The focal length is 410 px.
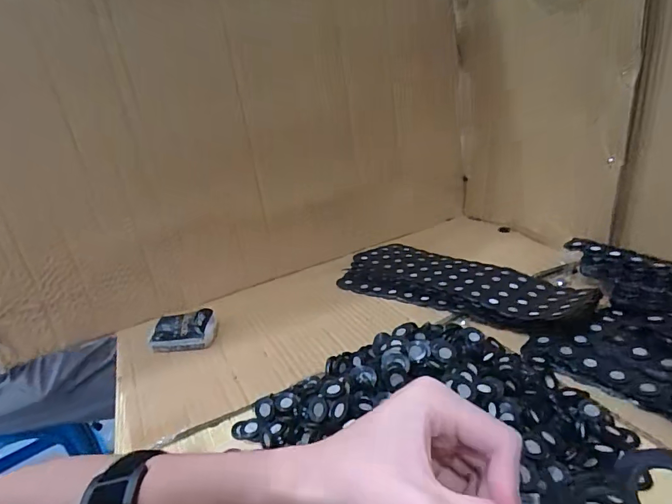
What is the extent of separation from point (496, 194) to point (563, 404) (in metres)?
0.470

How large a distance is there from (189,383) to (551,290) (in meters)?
0.413

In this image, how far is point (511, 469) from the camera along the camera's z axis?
0.190 m

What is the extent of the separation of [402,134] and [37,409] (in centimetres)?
81.1

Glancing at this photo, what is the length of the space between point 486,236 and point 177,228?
46.9 centimetres

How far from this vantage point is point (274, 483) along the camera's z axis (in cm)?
20.4

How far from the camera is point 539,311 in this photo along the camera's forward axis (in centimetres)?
44.4

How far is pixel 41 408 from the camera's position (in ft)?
2.464

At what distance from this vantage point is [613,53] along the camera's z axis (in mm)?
513

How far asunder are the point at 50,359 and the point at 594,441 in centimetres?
82.9

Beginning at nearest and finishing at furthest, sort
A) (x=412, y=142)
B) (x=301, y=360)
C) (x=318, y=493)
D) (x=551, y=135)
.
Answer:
(x=318, y=493), (x=301, y=360), (x=551, y=135), (x=412, y=142)

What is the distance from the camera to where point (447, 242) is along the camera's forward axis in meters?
0.688

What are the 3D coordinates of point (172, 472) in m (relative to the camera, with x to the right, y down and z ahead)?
(-0.093, 0.126, 0.236)

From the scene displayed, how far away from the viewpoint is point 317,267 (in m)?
0.623

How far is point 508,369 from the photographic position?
1.152 ft

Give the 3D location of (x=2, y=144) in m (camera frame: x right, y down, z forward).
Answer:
(-0.398, -0.128, 0.493)

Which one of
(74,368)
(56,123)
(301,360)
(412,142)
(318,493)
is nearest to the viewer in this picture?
(318,493)

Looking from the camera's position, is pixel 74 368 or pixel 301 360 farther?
pixel 74 368

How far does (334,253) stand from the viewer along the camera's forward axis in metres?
0.654

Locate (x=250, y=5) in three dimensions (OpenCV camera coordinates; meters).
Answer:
(-0.102, -0.292, 0.492)

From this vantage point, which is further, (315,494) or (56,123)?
(56,123)

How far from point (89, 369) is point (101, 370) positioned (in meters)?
0.021

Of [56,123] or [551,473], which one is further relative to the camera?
[56,123]
